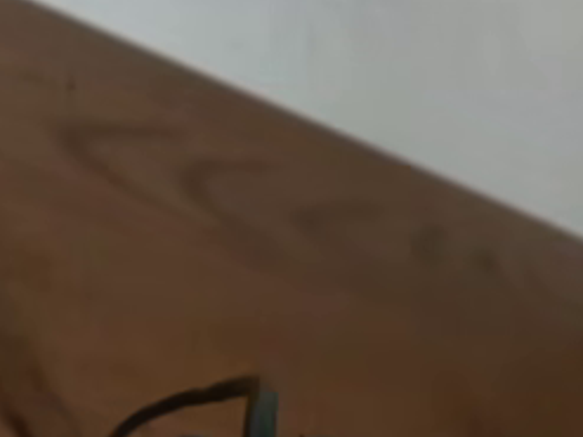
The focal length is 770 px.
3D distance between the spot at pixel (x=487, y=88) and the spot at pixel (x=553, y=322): 263 mm
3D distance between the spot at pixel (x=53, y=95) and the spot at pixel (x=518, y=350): 467 mm
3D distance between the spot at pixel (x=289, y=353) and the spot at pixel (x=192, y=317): 80 mm
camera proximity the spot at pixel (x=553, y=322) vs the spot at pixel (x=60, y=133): the spot at pixel (x=60, y=133)
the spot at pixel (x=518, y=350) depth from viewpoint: 712 mm
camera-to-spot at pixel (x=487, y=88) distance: 654 mm
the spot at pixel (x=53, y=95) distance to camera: 506 mm
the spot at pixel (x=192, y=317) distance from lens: 495 mm
